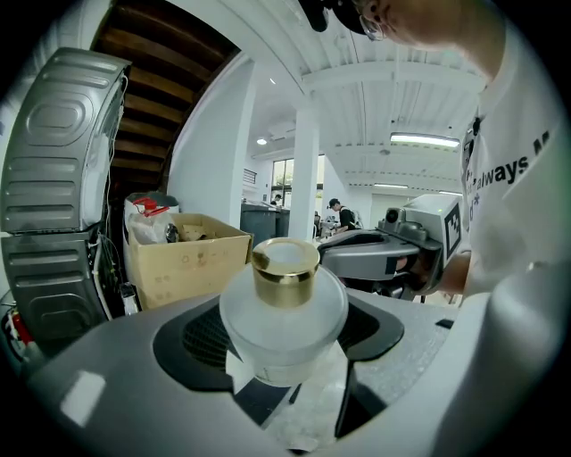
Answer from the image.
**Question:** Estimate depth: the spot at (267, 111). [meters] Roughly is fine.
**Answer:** About 2.9 m.

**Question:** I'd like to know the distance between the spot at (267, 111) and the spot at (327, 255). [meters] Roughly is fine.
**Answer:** About 4.2 m.

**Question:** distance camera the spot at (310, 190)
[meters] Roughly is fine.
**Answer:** About 1.5 m.

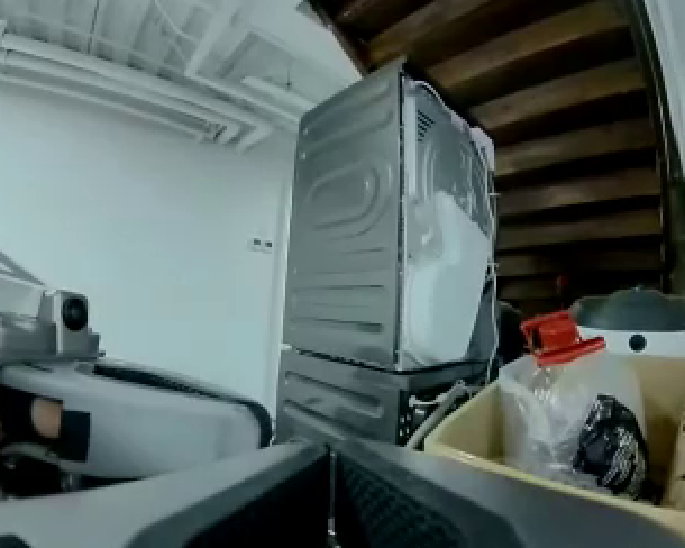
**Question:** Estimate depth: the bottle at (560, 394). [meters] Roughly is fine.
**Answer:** About 0.5 m.

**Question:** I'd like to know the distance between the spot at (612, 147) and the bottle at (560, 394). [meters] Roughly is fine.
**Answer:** About 1.5 m.

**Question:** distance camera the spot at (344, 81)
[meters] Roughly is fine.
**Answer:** About 1.9 m.

